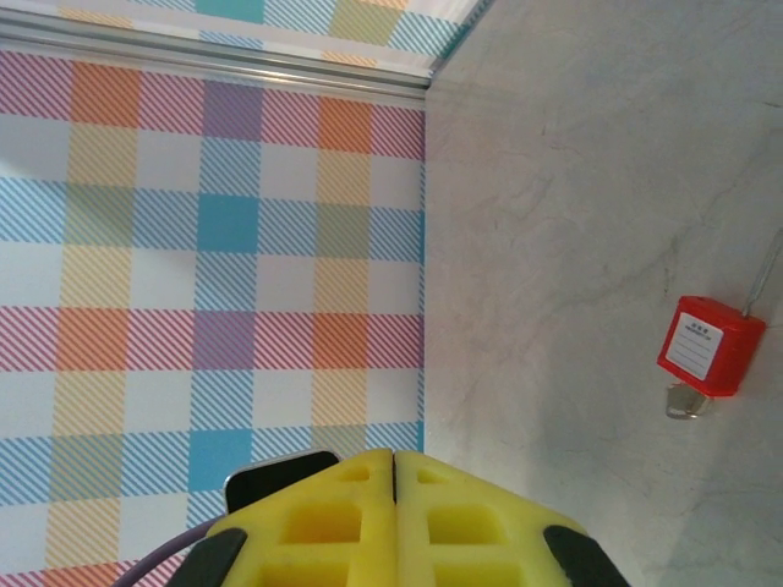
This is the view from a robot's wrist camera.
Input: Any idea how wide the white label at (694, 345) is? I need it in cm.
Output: Roughly 2.4 cm.
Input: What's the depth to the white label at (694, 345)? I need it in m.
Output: Depth: 0.266 m.
